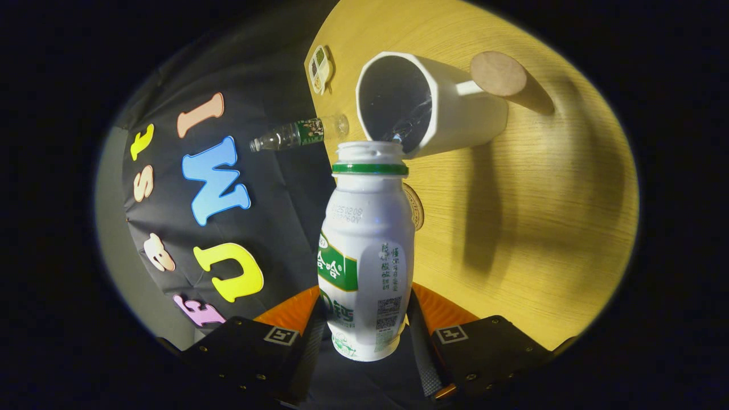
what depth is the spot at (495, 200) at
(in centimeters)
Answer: about 16.0 centimeters
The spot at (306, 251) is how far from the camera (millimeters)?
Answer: about 700 millimeters
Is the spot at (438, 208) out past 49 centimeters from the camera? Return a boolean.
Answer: false
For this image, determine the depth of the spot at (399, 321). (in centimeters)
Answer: about 9.7 centimeters
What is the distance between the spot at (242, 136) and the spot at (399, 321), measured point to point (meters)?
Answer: about 0.838 meters
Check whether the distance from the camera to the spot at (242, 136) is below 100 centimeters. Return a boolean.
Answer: true
